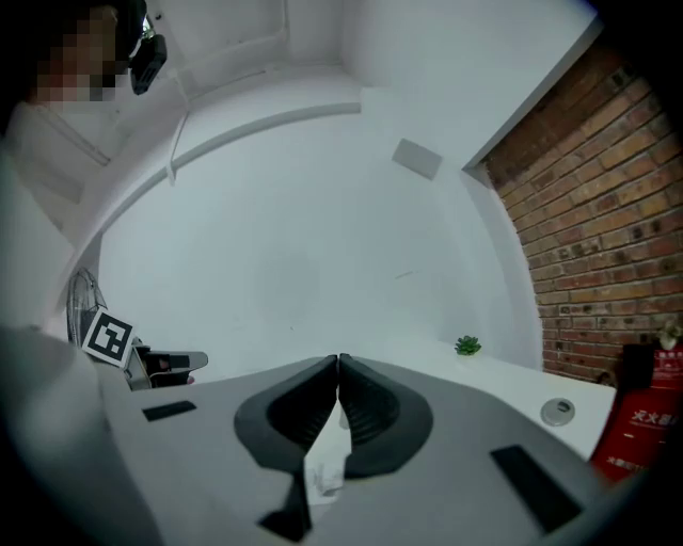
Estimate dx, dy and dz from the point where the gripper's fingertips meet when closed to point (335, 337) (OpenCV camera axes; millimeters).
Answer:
(-16, 165, 445)

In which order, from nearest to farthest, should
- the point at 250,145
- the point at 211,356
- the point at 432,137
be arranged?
1. the point at 211,356
2. the point at 432,137
3. the point at 250,145

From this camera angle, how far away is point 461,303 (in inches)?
23.72

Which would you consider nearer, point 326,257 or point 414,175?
point 326,257

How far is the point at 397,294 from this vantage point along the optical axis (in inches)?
23.24

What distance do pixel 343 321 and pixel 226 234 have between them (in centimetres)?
58.9

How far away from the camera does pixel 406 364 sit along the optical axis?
508 mm

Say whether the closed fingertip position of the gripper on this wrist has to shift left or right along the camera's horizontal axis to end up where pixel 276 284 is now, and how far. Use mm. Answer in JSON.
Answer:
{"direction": "left", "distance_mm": 231}

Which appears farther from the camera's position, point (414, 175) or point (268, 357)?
point (414, 175)

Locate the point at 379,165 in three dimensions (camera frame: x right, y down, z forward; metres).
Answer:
(0.180, -0.533, 0.682)

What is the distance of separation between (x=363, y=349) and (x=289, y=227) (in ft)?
1.76

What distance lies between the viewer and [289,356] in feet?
1.73

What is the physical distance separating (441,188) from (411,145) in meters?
0.24

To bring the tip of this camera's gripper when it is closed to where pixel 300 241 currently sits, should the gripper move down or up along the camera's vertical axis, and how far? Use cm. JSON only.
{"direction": "up", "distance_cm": 18.4}

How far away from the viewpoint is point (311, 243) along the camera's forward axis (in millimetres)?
598

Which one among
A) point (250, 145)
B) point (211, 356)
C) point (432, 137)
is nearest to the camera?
point (211, 356)

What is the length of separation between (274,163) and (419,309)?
0.92 meters

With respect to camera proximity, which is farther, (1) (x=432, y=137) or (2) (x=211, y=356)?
(1) (x=432, y=137)

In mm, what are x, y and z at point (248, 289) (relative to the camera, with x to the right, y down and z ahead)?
(-351, 51, 553)

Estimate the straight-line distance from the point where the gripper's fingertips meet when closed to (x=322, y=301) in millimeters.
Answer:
467

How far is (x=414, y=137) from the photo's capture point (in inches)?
21.83

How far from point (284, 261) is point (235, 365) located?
1.457 feet

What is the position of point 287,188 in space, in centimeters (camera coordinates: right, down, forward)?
(-23.5, -38.0, 62.8)

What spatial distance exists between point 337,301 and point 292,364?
280 mm

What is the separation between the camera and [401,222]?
2.101 feet

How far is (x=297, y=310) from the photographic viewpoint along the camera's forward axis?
55.6 cm

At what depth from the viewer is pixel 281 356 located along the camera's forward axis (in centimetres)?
52.6
